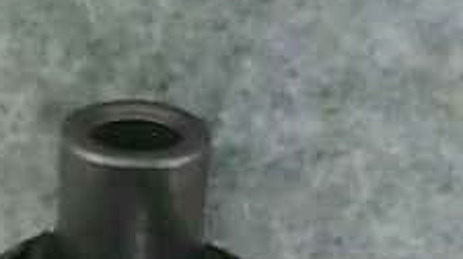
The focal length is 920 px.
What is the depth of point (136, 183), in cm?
11.0
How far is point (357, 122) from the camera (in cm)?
13.2
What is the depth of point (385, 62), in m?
0.130
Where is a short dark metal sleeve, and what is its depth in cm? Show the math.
Pixel: (130, 214)
Edge pixels: (59, 246), (201, 254)
Span in pixels = sqrt((201 - 59)^2 + (254 - 246)^2) = 142 px
Actual span ≈ 1.8 cm
Distance from the camera = focal length * actual span / span in pixels = 920 * 1.8 / 142 = 11.7 cm
